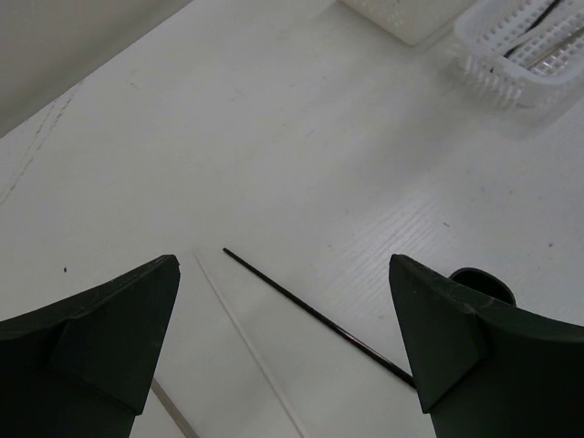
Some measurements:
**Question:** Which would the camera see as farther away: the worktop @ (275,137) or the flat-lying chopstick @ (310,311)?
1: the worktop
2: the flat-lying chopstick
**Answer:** 1

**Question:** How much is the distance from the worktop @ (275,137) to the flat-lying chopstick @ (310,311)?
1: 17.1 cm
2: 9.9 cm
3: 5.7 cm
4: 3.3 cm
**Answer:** 1

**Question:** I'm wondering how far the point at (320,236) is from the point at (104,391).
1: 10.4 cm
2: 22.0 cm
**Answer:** 2

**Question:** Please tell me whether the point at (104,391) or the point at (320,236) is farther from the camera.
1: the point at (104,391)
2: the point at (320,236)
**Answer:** 2

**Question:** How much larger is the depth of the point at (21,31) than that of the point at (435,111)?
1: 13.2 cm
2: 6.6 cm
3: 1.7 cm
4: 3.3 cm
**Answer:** 2

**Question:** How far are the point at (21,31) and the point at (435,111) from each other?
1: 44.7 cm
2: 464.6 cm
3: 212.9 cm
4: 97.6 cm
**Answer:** 1

